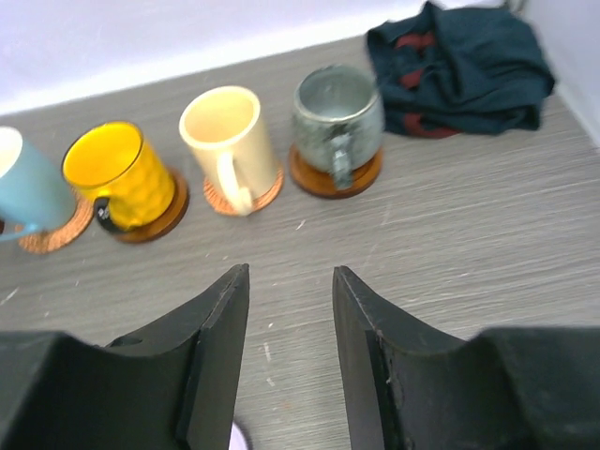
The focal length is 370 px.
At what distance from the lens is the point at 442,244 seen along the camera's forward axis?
36.4cm

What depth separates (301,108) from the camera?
35.3cm

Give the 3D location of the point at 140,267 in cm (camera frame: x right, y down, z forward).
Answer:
(-17.2, 4.3, 40.7)

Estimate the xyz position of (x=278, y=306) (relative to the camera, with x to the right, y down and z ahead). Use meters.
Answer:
(-0.016, 0.075, 0.360)

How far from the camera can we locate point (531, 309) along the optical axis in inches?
12.63

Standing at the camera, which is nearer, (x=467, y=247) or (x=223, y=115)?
(x=467, y=247)

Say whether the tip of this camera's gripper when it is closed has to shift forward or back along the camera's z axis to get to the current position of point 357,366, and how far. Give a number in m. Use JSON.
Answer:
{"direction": "back", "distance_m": 0.058}

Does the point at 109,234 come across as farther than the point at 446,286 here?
Yes

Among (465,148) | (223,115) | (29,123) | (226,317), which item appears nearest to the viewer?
(226,317)

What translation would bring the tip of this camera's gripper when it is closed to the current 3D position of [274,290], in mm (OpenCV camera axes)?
(-19, 43, 219)

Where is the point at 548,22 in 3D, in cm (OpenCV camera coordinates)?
(34.6, -28.1, 49.7)

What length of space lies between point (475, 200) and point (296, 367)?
0.248m

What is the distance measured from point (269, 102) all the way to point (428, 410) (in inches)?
19.64

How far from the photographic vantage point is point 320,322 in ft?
1.134

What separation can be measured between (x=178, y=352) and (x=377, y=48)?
523mm

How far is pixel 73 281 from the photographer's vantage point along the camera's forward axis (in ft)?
1.349

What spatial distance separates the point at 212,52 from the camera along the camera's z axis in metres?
0.566

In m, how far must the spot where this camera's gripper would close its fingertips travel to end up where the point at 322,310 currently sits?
0.212

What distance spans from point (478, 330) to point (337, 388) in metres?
0.133

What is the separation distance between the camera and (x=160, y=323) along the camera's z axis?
3.46 inches

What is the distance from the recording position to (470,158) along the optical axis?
1.341 feet

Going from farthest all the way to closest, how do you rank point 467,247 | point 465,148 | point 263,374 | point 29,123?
point 29,123 > point 465,148 > point 467,247 > point 263,374

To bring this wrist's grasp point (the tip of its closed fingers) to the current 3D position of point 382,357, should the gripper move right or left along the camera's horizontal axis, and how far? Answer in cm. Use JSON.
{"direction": "right", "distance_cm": 1.8}

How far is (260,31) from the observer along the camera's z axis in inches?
21.72

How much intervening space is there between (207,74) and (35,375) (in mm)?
592

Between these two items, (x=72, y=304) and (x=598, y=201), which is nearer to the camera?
(x=598, y=201)

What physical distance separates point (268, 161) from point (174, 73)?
0.293 m
